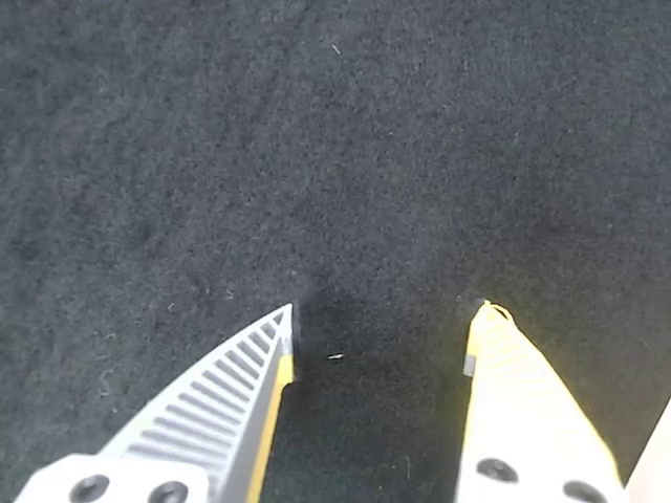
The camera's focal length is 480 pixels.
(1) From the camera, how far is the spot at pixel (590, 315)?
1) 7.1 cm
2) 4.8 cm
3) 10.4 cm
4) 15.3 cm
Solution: 4
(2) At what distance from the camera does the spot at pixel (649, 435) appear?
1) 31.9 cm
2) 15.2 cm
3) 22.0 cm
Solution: 2
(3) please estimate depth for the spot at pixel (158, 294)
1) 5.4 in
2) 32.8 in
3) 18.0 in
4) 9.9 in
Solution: 1
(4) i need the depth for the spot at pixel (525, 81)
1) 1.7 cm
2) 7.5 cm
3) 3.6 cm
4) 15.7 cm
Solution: 4
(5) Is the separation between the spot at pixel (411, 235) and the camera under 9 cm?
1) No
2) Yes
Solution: 1
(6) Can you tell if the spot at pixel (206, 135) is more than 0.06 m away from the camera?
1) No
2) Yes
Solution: 2
